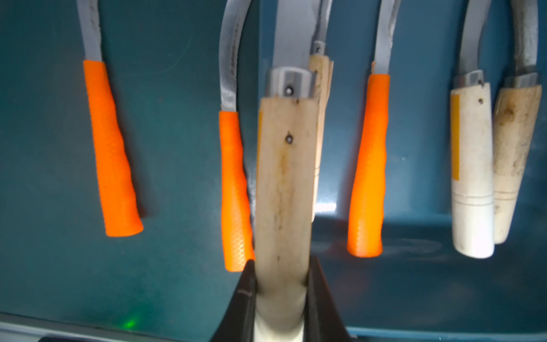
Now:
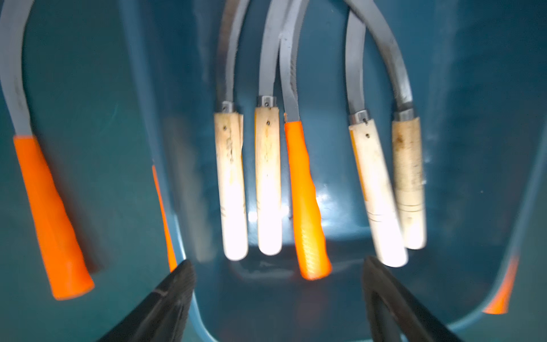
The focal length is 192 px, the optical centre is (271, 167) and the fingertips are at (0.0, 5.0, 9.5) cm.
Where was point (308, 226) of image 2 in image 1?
[372, 198]
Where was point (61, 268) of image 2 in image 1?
[116, 206]
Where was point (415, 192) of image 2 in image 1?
[514, 176]
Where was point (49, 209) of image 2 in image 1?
[111, 141]
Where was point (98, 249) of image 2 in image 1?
[150, 193]
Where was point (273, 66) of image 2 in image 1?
[373, 4]
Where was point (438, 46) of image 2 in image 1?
out of view
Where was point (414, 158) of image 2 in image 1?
[524, 135]
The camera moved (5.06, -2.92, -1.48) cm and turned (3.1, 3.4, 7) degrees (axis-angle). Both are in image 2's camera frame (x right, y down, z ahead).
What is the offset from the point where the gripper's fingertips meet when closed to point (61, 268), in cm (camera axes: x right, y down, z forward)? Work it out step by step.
Match in image 1: (116, 206)
Lens distortion: small
Without the rotation = (116, 206) rotated by (-3.1, -3.4, -7) degrees = (101, 240)
Shift in x = 101 - 61 = 40 px
Pixels from centre = 101 - 271 = -170 px
Depth = (focal length · move right - pixels from centre · move ahead) / shift = (192 · 5.06 - (-170) · (-1.48)) / 40 = (971.52 - 251.6) / 40 = 719.92 / 40 = 18.0 cm
Right of the camera ≈ -19.8 cm
Down from the camera ≈ 9.0 cm
Offset = (right, down, depth) - fingertips = (-19.8, 9.0, 18.0) - (0.0, 5.0, 9.5) = (-19.8, 4.0, 8.5) cm
Between the fingers? no
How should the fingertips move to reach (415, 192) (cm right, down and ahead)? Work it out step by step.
Match in image 1: (514, 176)
Lens distortion: small
Without the rotation = (514, 176) rotated by (-3.1, -3.4, -7) degrees = (486, 158)
Shift in x = 486 - 415 = 71 px
Pixels from centre = 486 - 271 = 215 px
Depth = (focal length · move right - pixels from centre · move ahead) / shift = (192 · 5.06 - 215 · (-1.48)) / 71 = (971.52 - (-318.2)) / 71 = 1289.72 / 71 = 18.2 cm
Right of the camera ≈ 13.7 cm
Down from the camera ≈ 2.2 cm
Offset = (right, down, depth) - fingertips = (13.7, 2.2, 18.2) - (0.0, 5.0, 9.5) = (13.7, -2.8, 8.7) cm
Between the fingers? no
